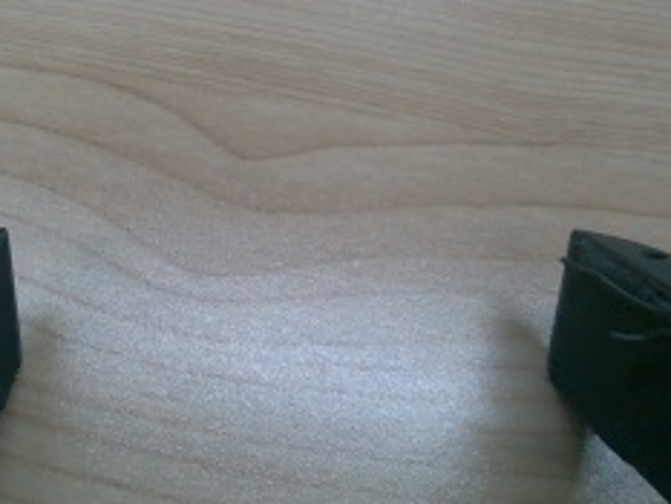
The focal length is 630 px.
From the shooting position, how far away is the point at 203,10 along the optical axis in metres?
0.131

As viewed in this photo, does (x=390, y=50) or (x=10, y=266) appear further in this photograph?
(x=390, y=50)

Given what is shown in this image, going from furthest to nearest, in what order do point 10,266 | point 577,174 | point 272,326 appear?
point 577,174 > point 272,326 > point 10,266

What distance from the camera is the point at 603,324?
0.084 meters

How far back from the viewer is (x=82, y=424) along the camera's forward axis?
92 millimetres

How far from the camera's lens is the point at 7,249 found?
0.259 ft

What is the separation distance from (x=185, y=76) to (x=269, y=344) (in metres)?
0.058

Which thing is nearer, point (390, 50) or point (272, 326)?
point (272, 326)

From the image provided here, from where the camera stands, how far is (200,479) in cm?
9.3

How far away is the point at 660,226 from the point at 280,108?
73 millimetres

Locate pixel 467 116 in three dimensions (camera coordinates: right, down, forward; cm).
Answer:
(2.5, -2.7, 12.8)

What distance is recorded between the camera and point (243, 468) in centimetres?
9.4

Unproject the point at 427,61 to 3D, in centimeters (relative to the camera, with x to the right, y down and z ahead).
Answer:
(1.9, -4.0, 13.3)

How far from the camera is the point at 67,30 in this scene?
12.4 centimetres

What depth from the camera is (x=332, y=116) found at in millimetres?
124

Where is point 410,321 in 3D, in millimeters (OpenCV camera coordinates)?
(12, 11, 109)

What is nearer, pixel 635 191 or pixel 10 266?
pixel 10 266

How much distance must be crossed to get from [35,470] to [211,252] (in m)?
0.044

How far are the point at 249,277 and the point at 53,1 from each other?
0.256 feet

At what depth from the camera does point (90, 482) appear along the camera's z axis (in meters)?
0.089

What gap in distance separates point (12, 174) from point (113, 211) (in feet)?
0.069

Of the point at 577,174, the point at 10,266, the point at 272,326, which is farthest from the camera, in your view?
the point at 577,174
